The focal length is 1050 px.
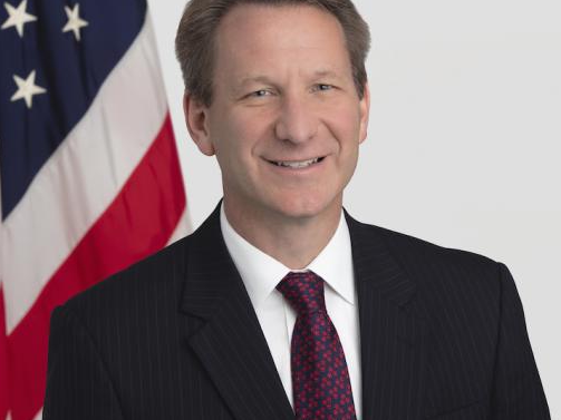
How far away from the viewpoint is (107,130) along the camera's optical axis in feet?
11.8

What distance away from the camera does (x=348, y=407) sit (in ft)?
6.89

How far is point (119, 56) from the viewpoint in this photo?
11.7ft

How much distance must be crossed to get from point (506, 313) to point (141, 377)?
810mm

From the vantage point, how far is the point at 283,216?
2119 mm

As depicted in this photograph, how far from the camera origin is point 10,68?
138 inches

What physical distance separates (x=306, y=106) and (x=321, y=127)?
2.2 inches

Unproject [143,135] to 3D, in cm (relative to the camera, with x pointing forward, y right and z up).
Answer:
(364, -48, 26)

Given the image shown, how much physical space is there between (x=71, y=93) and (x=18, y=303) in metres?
0.74

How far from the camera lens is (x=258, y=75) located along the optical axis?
2073mm

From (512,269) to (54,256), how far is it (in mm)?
1799

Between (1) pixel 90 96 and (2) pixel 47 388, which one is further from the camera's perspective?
(1) pixel 90 96

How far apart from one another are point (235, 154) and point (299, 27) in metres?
0.29

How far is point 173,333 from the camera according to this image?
2.13 meters

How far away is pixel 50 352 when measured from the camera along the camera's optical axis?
2178 mm

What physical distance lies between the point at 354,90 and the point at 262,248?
384mm

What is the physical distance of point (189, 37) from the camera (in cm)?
224

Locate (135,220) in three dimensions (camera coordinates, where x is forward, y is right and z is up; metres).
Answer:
(3.63, -0.50, -0.03)

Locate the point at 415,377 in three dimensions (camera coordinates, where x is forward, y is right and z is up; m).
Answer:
(2.15, 0.28, -0.34)

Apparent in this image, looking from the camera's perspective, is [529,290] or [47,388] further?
[529,290]

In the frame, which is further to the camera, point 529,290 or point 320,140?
point 529,290
